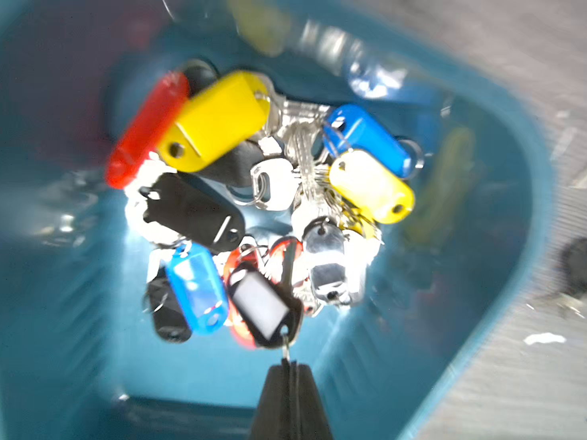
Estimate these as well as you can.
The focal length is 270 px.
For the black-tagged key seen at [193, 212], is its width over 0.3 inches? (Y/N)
Y
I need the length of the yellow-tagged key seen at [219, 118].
1.9 inches
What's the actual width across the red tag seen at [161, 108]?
0.5 inches
